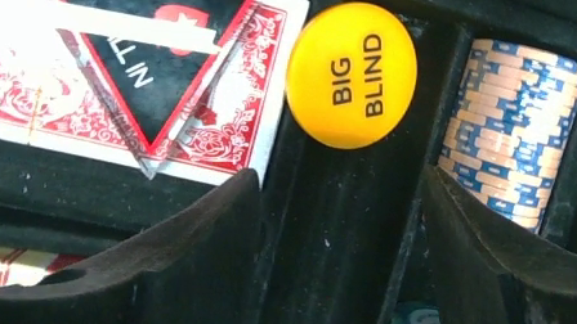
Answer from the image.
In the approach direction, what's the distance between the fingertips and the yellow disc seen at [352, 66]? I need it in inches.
About 1.4 inches.
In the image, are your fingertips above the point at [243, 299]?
Yes.
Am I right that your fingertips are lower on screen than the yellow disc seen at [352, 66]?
Yes.
